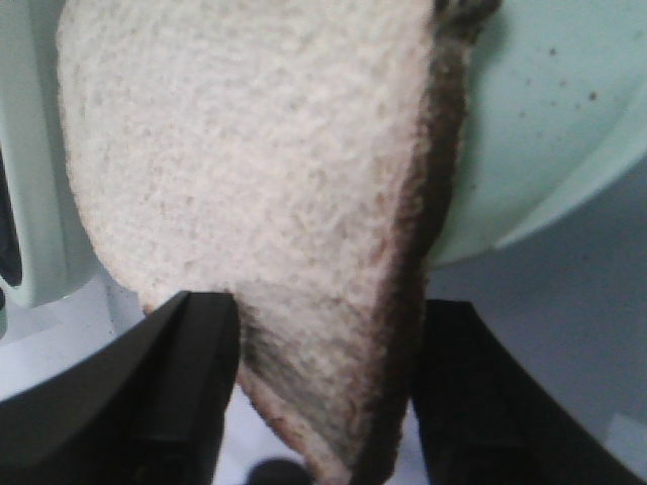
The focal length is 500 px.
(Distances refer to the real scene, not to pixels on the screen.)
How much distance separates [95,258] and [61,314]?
0.628 feet

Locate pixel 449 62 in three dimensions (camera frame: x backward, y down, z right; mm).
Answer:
(-81, -26, 20)

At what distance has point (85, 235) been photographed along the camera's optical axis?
200 mm

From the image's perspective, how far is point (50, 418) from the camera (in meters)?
0.067

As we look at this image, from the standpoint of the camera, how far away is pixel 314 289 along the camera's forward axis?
0.346 ft

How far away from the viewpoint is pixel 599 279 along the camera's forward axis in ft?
0.354

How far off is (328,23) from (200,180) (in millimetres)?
55

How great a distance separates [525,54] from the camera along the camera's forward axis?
0.104 meters

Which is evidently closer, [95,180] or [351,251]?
[351,251]

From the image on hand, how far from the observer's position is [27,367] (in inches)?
18.39

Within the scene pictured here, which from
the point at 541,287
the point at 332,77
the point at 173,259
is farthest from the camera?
the point at 173,259

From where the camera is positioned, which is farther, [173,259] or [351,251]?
[173,259]

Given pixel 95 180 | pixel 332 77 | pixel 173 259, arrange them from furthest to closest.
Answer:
pixel 95 180, pixel 173 259, pixel 332 77

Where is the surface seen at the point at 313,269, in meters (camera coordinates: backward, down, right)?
(-0.105, 0.010, -0.002)

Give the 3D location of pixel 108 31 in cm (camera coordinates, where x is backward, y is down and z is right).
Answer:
(-14.1, -5.3, -6.0)

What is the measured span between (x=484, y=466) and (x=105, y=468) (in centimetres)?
5.4

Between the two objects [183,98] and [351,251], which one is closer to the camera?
[351,251]

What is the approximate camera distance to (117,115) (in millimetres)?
149

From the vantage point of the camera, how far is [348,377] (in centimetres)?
10.3

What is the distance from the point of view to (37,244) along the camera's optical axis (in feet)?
0.610

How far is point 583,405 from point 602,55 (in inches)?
3.05

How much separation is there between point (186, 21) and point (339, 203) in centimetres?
6.0
